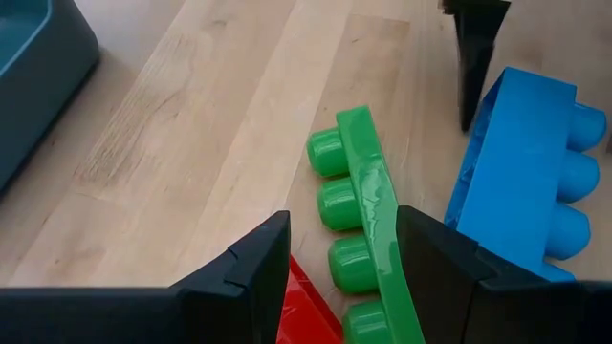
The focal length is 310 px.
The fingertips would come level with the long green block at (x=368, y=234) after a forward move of 26 millimetres.
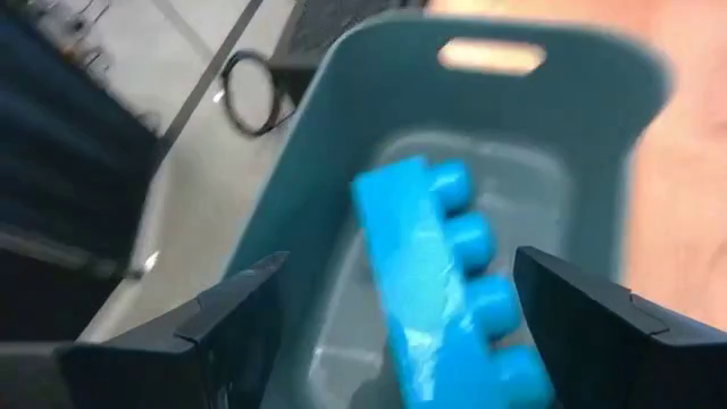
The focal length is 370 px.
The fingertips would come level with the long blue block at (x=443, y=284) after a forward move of 33 millimetres.
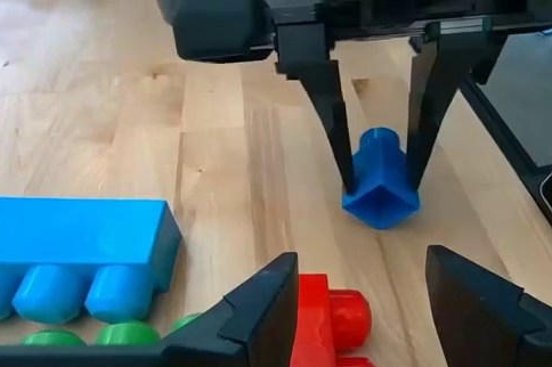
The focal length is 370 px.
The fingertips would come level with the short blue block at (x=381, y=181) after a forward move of 95 millimetres.
